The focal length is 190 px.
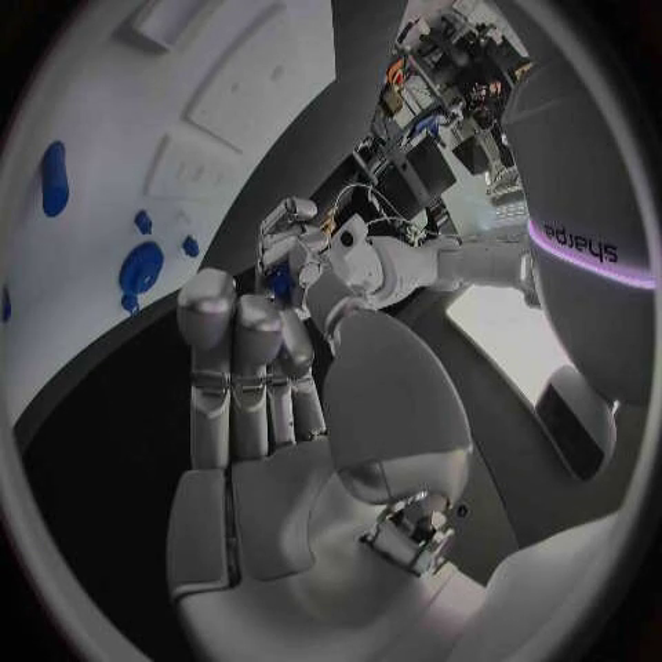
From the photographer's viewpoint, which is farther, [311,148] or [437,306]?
[437,306]

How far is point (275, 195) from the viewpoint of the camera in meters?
0.379

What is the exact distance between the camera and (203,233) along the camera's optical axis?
24.3cm

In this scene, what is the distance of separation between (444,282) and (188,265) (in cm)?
52.5

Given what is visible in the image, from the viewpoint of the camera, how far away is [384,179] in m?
1.074

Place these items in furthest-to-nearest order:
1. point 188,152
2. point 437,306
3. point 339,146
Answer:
point 437,306 > point 339,146 > point 188,152

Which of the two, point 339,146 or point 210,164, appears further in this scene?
point 339,146

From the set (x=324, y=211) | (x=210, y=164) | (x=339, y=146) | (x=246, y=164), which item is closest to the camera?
(x=210, y=164)

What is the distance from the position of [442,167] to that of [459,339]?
1.465 meters

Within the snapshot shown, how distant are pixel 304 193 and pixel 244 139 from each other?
40.8cm

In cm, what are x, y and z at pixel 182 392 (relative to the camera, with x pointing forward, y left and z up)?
(57.3, 54.8, -18.9)

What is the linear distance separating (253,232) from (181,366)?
1.782 ft

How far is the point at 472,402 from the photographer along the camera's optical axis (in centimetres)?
132.8

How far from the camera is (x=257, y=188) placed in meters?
0.293

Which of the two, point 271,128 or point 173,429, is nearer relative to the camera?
point 271,128

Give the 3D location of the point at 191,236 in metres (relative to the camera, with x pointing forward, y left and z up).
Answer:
(0.216, 0.197, 0.111)

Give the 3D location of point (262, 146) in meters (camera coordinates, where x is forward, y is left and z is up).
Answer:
(0.202, 0.088, 0.207)

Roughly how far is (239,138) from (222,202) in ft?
0.316

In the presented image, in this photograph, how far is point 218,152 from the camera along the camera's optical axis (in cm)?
14.5

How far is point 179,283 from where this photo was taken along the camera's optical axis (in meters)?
0.272

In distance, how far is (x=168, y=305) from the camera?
289mm

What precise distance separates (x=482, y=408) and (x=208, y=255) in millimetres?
1974

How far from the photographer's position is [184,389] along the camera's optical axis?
0.584 meters
